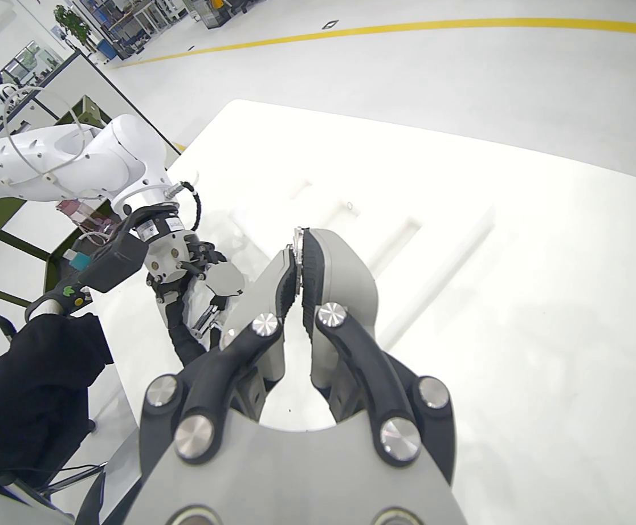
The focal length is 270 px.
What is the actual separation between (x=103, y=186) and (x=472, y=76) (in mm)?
1525

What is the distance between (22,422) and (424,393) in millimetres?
777

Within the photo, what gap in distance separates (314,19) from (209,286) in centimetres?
277.0

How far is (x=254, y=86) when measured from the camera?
2023 mm

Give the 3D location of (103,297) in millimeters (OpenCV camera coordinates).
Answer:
(-458, 76, 552)

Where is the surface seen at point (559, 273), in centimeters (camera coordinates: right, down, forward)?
(23.3, 1.2, 25.7)

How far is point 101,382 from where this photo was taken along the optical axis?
4.068 ft

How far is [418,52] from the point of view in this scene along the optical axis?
55.68 inches

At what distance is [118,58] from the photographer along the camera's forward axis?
14.593 feet

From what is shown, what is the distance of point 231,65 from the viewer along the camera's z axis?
2437mm

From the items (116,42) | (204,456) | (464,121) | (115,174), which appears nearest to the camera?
(204,456)

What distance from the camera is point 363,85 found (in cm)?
147.0

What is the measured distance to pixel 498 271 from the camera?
0.915 feet

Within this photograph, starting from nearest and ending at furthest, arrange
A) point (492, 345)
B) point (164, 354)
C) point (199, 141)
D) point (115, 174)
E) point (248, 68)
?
point (492, 345) → point (115, 174) → point (164, 354) → point (199, 141) → point (248, 68)

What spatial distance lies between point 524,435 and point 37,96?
2162 millimetres

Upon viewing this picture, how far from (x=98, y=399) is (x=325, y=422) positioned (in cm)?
145.4

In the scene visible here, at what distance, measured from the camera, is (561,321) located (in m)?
0.242

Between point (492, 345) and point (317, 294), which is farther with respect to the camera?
point (492, 345)

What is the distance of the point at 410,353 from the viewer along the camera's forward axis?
0.931 feet

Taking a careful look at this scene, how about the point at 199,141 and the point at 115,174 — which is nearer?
the point at 115,174

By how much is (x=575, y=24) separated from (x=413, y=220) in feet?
5.679

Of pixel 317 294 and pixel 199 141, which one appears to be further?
pixel 199 141

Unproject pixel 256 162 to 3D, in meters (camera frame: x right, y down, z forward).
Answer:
(-0.124, -0.195, 0.522)
